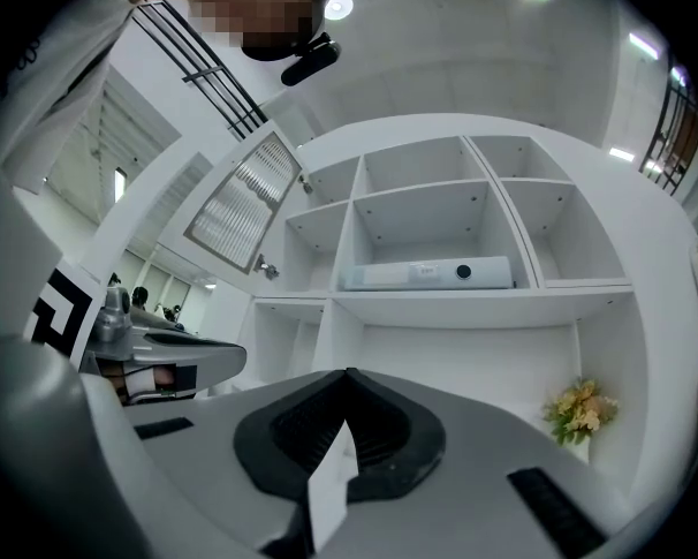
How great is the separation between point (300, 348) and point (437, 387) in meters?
0.464

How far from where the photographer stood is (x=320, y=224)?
0.625 m

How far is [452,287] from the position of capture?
0.281 metres

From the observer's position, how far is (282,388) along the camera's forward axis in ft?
0.247

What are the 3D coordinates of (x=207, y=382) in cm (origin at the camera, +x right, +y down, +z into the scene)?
(-10.2, 7.4, 9.4)

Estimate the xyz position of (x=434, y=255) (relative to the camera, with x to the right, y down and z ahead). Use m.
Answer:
(0.302, -0.086, 0.578)

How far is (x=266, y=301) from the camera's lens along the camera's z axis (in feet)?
1.524

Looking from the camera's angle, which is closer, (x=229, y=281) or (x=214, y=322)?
(x=229, y=281)

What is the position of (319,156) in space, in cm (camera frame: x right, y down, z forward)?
(-28.7, -122.8, 152.3)

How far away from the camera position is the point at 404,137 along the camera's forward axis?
1100 millimetres

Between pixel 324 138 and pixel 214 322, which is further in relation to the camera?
pixel 324 138

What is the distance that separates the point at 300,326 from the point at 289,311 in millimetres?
159

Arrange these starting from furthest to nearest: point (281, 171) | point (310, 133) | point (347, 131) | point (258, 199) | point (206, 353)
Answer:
point (310, 133), point (347, 131), point (281, 171), point (258, 199), point (206, 353)

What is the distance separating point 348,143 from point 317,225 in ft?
4.434

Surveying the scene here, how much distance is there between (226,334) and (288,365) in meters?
0.545

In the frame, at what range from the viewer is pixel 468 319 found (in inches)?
14.26

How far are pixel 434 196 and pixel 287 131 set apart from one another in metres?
3.879

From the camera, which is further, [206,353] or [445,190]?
[445,190]

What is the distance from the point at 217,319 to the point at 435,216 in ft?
4.265

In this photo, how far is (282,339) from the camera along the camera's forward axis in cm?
56.5

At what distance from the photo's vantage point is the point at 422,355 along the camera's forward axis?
1.471ft

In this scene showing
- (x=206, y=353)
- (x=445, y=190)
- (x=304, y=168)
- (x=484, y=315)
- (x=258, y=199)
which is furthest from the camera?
(x=304, y=168)

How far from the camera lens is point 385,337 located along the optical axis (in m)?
0.512
